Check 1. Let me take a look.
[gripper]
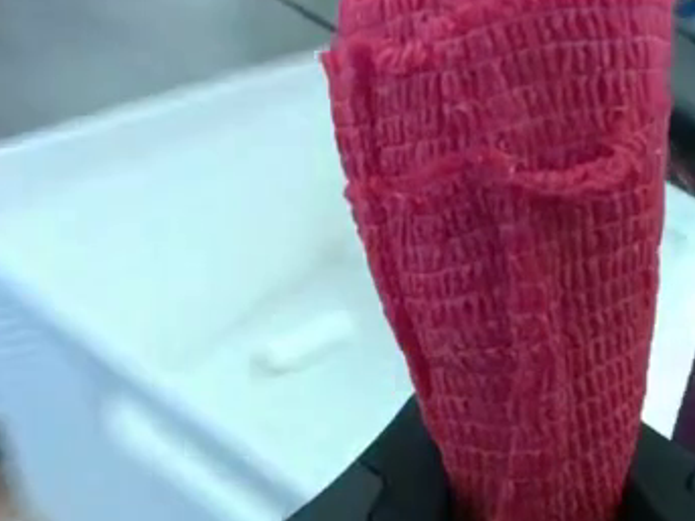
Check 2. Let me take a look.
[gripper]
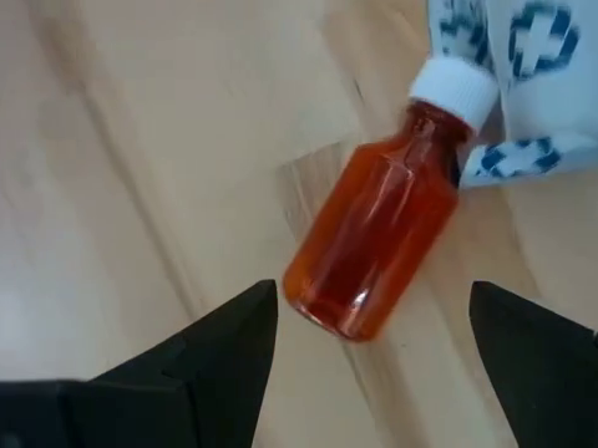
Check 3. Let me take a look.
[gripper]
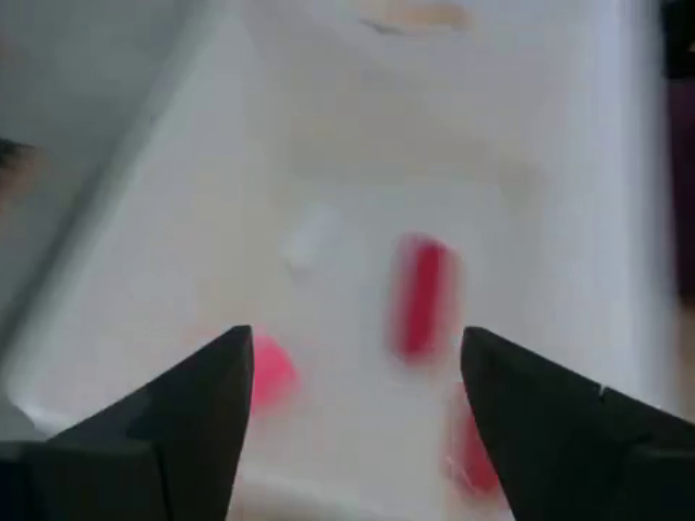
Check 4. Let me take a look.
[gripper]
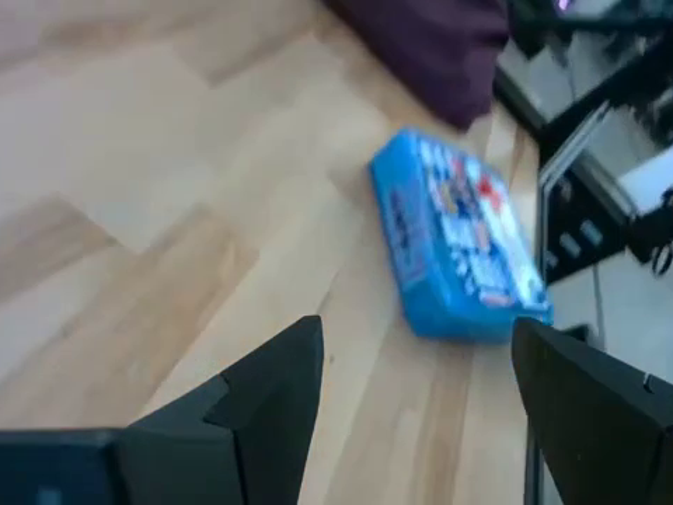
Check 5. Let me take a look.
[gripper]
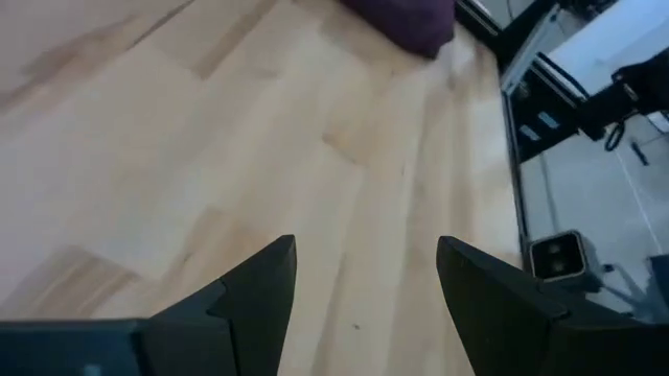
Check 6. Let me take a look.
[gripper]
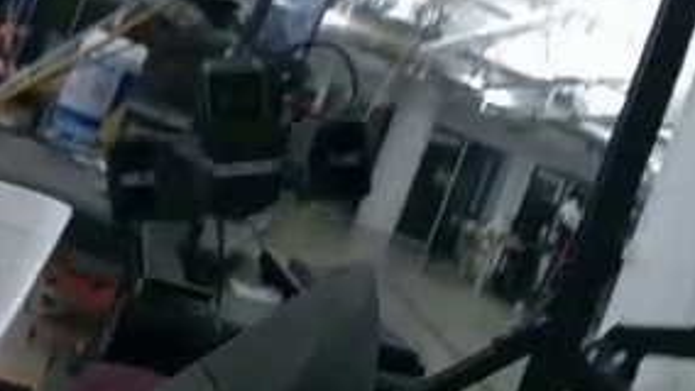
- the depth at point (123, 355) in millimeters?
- 708 millimetres
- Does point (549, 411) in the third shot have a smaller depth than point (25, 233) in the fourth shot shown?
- Yes
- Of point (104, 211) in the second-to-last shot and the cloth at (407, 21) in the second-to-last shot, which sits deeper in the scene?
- The cloth at (407, 21) in the second-to-last shot
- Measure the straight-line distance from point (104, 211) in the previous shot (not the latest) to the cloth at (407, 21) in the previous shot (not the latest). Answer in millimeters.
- 376 millimetres
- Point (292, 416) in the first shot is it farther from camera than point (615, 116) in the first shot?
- Yes
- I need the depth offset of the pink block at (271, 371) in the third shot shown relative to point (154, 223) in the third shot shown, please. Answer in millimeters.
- 122 millimetres
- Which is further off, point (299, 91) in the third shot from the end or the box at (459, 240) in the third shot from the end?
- Point (299, 91) in the third shot from the end
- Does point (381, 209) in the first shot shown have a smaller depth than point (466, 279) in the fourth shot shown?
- Yes
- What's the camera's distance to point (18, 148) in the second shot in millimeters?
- 199 millimetres
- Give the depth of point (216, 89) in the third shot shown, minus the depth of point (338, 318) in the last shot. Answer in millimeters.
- 299 millimetres
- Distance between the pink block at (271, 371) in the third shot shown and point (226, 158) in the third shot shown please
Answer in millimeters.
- 208 millimetres
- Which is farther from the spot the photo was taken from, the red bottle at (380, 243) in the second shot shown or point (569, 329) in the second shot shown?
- The red bottle at (380, 243) in the second shot shown
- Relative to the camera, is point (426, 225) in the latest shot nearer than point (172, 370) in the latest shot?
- No
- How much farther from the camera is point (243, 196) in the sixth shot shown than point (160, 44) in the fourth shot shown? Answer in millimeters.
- 312 millimetres
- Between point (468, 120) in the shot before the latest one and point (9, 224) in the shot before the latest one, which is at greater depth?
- Point (468, 120) in the shot before the latest one
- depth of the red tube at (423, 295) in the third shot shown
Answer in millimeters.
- 470 millimetres
